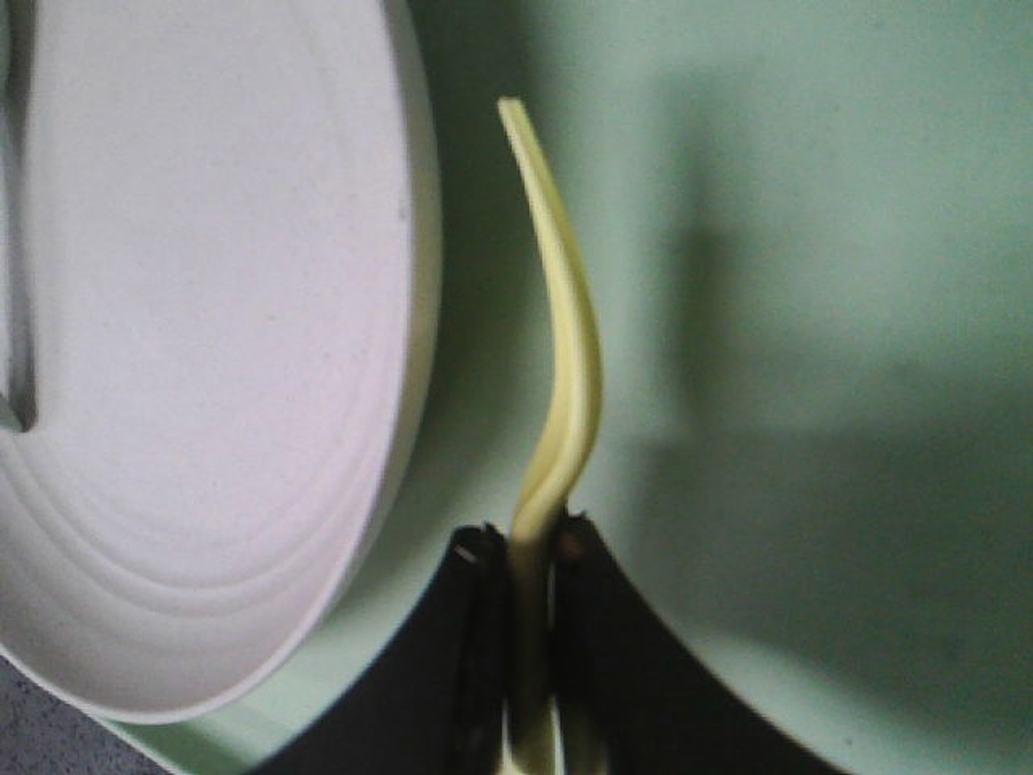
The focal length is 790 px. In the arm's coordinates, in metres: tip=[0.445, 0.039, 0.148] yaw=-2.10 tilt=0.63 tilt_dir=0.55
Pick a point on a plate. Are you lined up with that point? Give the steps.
Plate: at (220, 257)
Going straight down, the gripper lands at: (625, 532)
Gap right in the picture ≈ -0.101 m
Gap up in the picture ≈ 0.054 m
Picture right, in the arm's axes = (cos(yaw), sin(yaw)) = (cos(-2.10), sin(-2.10)) = (-0.505, -0.863)
Picture up, in the arm's axes = (-sin(yaw), cos(yaw)) = (0.863, -0.505)
Move = gap right · picture right + gap up · picture up = -0.101 · (-0.505, -0.863) + 0.054 · (0.863, -0.505) = (0.098, 0.060) m
New position = tip + move = (0.445, 0.039) + (0.098, 0.060) = (0.543, 0.099) m
Distance to move = √(0.098² + 0.060²) = 0.115 m
Lined up (within 0.02 m)? 0.115 ≥ 0.02, so no
